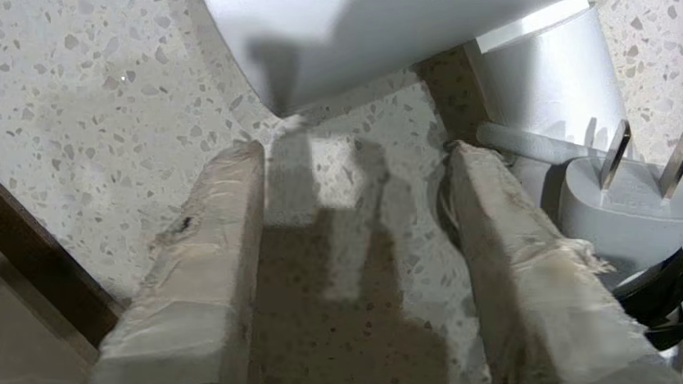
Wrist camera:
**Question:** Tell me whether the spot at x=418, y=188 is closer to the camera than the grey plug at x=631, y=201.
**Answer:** No

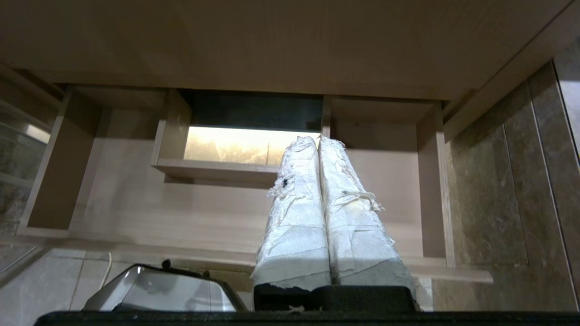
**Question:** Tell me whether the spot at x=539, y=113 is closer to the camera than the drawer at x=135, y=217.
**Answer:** Yes

